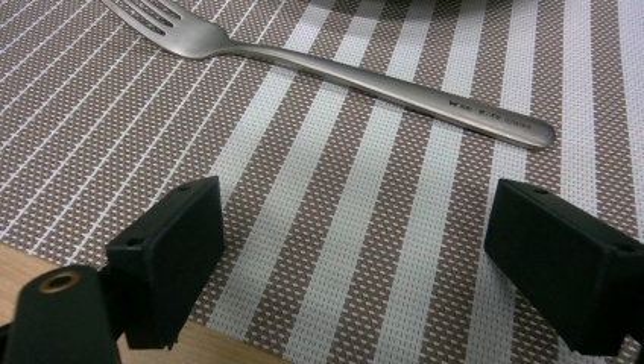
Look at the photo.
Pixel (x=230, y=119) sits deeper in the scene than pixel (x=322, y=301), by 31 mm.
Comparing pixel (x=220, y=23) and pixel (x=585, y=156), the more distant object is pixel (x=220, y=23).
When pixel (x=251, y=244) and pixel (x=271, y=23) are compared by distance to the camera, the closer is pixel (x=251, y=244).
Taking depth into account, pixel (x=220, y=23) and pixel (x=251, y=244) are 107 mm apart.
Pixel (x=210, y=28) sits 146 mm from the camera.
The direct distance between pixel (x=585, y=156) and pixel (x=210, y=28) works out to 157 mm.
